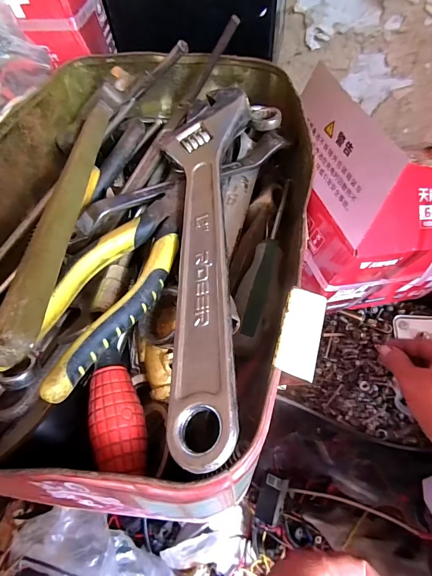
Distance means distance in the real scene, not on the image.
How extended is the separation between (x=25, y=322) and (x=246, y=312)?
12.6 cm

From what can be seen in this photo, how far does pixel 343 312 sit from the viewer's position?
57.8cm

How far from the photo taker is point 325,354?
57.4cm

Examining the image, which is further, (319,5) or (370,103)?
(370,103)

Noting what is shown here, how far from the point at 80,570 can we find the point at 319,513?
37.7 cm

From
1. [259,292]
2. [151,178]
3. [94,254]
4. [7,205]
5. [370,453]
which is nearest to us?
[94,254]

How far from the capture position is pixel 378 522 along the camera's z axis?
50.5cm

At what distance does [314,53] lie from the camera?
0.523m

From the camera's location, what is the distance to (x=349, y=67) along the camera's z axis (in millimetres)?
529

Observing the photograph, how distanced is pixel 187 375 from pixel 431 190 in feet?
1.292

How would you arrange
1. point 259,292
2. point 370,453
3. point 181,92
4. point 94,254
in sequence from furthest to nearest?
1. point 370,453
2. point 181,92
3. point 259,292
4. point 94,254

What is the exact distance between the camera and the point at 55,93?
1.211 ft

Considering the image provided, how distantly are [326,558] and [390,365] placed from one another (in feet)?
0.780

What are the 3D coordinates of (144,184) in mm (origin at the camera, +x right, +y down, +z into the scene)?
(-58, -84, 286)

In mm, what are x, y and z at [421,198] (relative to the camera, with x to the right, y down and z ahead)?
(236, -102, 406)

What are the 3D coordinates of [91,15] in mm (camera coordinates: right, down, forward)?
(-131, -286, 372)

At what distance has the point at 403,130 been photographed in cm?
58.3

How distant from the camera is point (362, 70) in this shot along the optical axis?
1.741 ft

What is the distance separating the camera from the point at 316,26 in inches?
19.47

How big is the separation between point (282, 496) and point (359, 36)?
0.688 metres

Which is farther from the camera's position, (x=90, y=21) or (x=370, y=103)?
(x=370, y=103)

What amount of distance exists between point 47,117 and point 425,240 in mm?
438

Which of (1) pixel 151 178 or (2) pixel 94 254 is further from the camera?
(1) pixel 151 178
